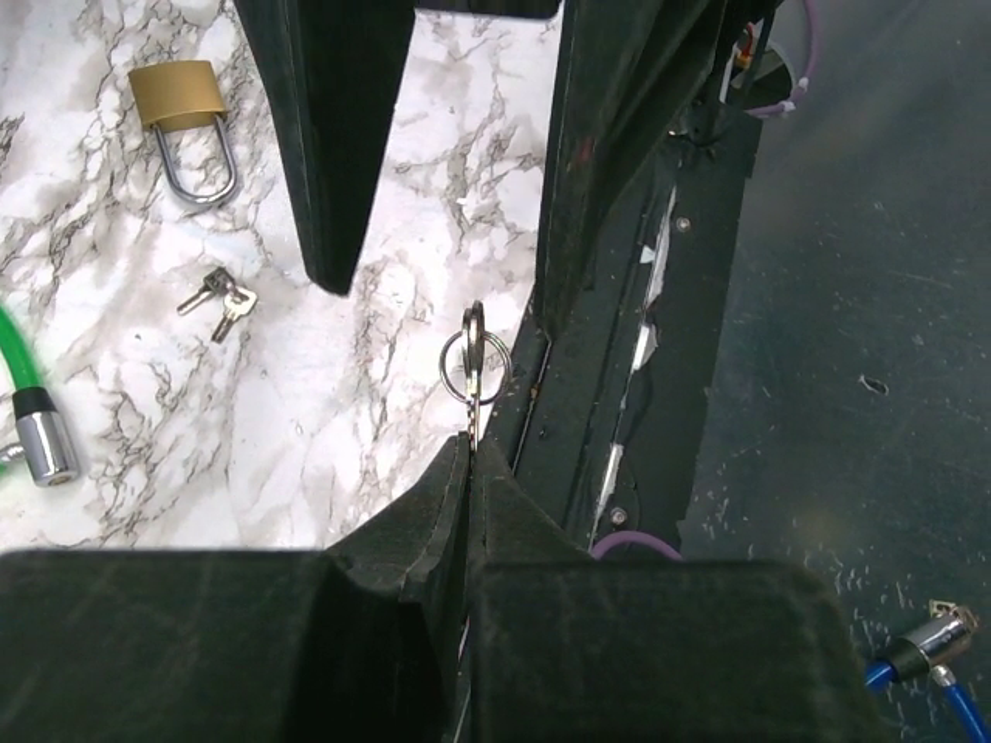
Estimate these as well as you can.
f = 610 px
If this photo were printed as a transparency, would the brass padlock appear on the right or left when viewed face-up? left
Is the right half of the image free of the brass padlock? yes
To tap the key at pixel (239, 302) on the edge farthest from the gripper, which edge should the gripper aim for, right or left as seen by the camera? left
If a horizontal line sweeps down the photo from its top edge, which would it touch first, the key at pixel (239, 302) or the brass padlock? the brass padlock
